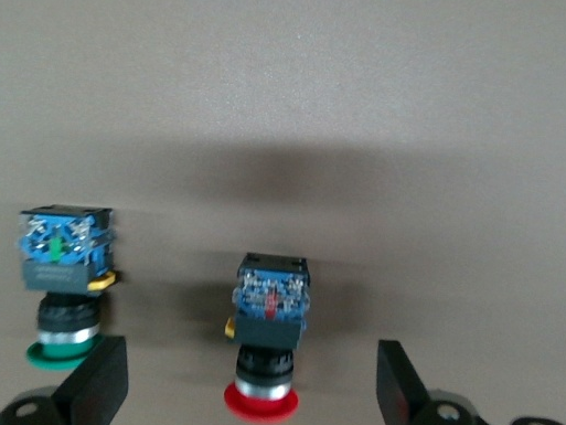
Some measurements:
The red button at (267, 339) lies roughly 41 millimeters from the fingertips.
